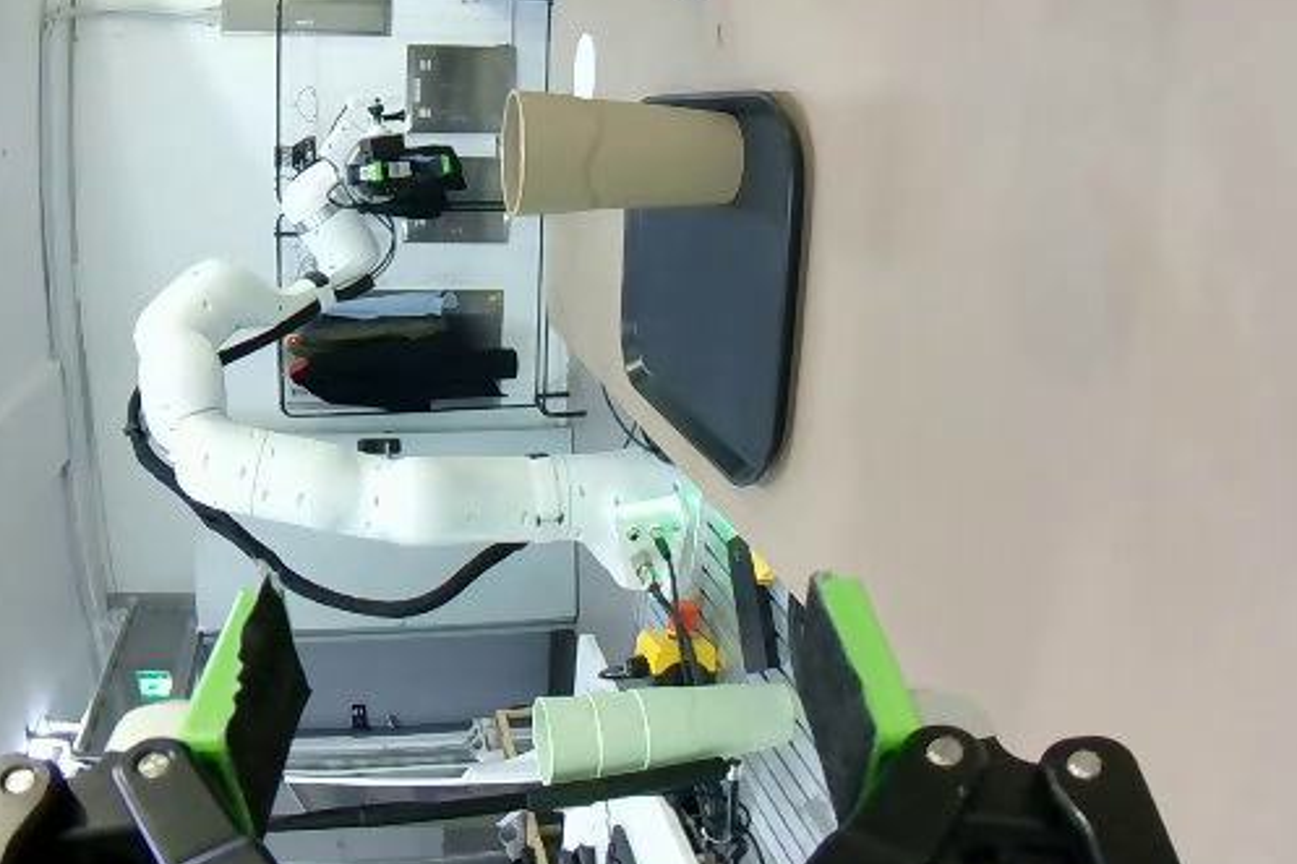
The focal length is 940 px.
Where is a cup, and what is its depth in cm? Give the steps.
Pixel: (572, 155)
Endpoints: (622, 103), (622, 207)
Span in the image = 207 − 103 = 104 px
Actual span ≈ 7.0 cm
Depth = focal length × actual span ÷ span in the image = 940 × 7.0 ÷ 104 = 63.3 cm
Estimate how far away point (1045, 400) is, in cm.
34.5
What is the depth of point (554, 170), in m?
0.59
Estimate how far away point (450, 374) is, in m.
4.31
